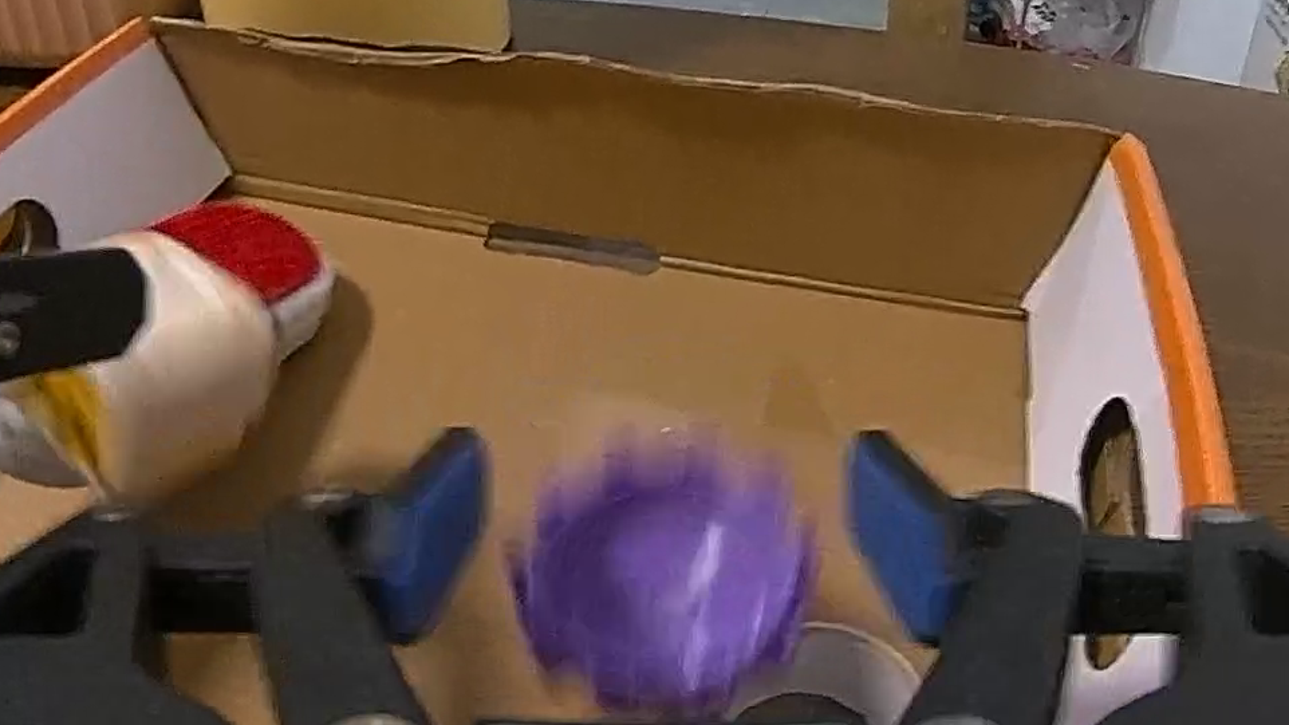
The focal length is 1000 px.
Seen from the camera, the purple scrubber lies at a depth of 13 cm.
